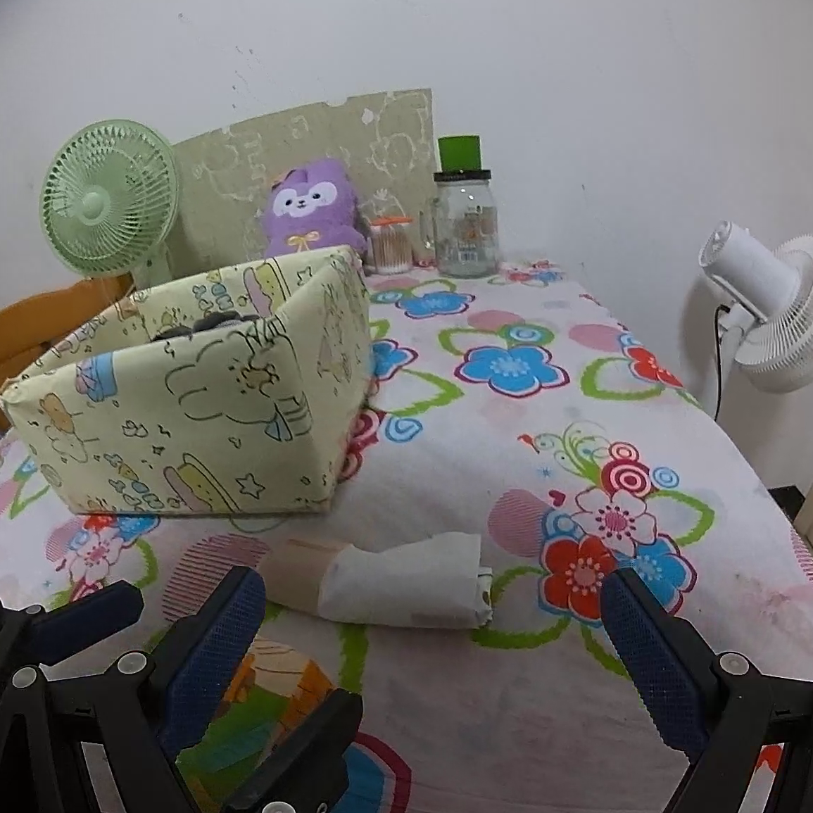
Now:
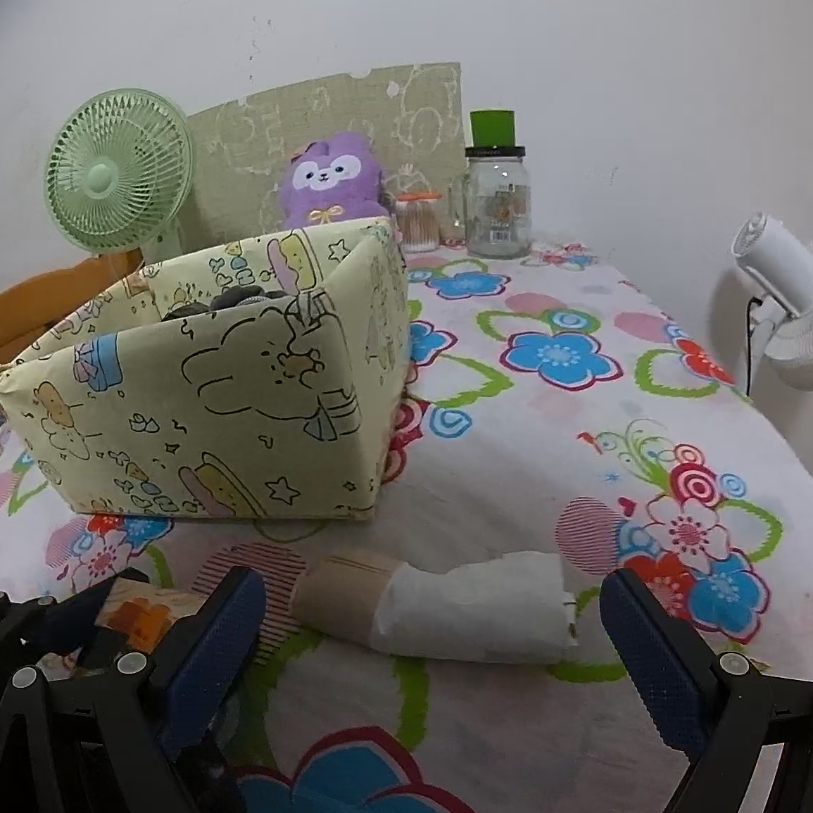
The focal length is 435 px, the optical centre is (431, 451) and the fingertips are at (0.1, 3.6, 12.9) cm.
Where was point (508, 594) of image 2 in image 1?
[434, 568]
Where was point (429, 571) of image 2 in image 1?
[369, 550]
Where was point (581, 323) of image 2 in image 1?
[535, 336]
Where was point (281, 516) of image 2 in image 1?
[251, 510]
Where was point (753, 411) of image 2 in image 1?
[698, 411]
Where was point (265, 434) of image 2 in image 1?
[234, 436]
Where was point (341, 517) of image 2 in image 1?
[301, 509]
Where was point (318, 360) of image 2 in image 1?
[273, 373]
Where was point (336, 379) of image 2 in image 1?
[289, 389]
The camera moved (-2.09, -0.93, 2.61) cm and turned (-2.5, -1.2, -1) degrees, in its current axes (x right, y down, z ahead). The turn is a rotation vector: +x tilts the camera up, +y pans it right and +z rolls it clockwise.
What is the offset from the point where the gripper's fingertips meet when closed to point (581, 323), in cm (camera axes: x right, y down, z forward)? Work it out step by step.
Same point in image 1: (535, 336)
Lens distortion: too large to triangulate
Estimated depth ≈ 32.2 cm
Right of the camera ≈ 11.9 cm
Down from the camera ≈ -10.2 cm
Offset = (right, down, depth) - fingertips = (11.9, -10.2, 32.2) - (0.1, 3.6, 12.9) = (11.8, -13.8, 19.3) cm
Between the fingers? no
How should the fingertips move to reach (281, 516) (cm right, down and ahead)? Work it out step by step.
Same point in image 1: (251, 510)
Lens distortion: small
Without the rotation = (251, 510) rotated by (2.5, 1.2, 1) degrees = (262, 487)
Shift in y = 487 - 516 = -29 px
Pixels from centre = 487 - 451 = 36 px
Depth = (focal length * move down - pixels from centre * move ahead) / shift = (435 * (-0.93) - 36 * 2.61) / (-29) = (-404.55 - 93.96) / (-29) = -498.51 / (-29) = 17.2 cm
Right of the camera ≈ -6.2 cm
Down from the camera ≈ 2.7 cm
Offset = (right, down, depth) - fingertips = (-6.2, 2.7, 17.2) - (0.1, 3.6, 12.9) = (-6.3, -0.9, 4.3) cm
Between the fingers? no
